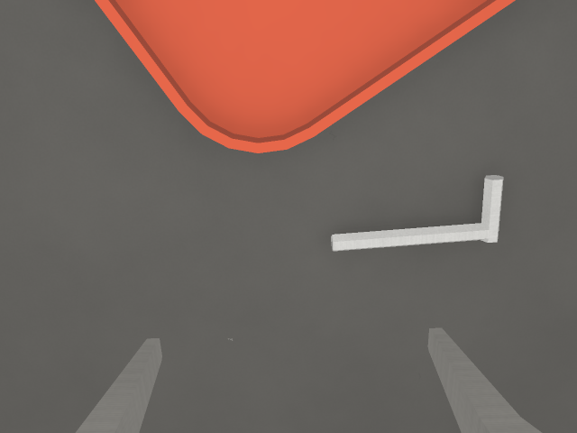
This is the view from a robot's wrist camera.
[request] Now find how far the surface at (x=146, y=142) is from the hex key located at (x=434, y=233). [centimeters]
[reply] 12.6
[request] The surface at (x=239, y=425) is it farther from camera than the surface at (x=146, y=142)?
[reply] Yep.
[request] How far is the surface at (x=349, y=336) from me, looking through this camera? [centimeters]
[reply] 24.0
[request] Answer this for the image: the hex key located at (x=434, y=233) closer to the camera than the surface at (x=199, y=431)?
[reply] Yep.
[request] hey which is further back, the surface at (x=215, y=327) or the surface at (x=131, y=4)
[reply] surface at (x=215, y=327)
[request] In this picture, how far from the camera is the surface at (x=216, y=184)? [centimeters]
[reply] 21.1
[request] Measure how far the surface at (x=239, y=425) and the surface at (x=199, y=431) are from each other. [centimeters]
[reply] 2.1
